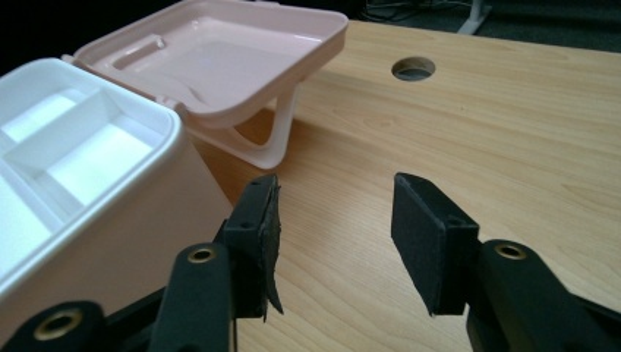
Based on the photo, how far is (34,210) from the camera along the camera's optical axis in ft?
0.642

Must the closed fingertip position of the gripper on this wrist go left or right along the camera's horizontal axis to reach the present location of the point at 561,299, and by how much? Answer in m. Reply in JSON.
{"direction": "right", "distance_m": 0.035}

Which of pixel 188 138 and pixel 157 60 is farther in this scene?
pixel 157 60

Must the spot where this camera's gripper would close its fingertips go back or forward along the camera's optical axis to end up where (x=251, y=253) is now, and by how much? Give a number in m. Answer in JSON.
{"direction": "back", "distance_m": 0.040}

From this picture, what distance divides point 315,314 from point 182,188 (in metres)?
0.127

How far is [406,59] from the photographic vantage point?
391 millimetres

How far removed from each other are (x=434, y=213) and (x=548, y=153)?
25.9 cm

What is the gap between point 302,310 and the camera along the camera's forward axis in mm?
230

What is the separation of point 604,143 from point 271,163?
28.2 cm

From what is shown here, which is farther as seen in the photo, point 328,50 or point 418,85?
point 418,85

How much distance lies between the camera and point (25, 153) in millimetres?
205

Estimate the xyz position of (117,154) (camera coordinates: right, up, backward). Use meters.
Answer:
(-0.130, 0.014, -0.215)

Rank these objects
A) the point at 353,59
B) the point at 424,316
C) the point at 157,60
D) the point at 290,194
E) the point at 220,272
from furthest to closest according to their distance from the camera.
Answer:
the point at 353,59 > the point at 157,60 > the point at 290,194 > the point at 424,316 > the point at 220,272

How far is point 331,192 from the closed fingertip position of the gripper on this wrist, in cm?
17.6

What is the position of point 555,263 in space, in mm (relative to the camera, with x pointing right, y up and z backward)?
(167, -60, -215)

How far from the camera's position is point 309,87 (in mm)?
393

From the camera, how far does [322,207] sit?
0.280 m

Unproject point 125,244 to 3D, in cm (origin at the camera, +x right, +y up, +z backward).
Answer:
(-9.9, -3.7, -17.0)

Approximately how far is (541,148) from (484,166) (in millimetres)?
51

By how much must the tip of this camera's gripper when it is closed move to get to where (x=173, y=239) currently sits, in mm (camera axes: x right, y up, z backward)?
(-94, -33, -85)

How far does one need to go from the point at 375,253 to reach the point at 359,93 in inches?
7.76

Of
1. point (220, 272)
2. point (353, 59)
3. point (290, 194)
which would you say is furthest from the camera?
point (353, 59)

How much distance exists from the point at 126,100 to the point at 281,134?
0.119 metres

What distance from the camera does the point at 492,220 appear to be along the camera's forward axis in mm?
242

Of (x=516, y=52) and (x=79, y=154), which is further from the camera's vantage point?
(x=516, y=52)

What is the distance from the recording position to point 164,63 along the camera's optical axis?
322mm

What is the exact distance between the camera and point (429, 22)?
63.94 inches
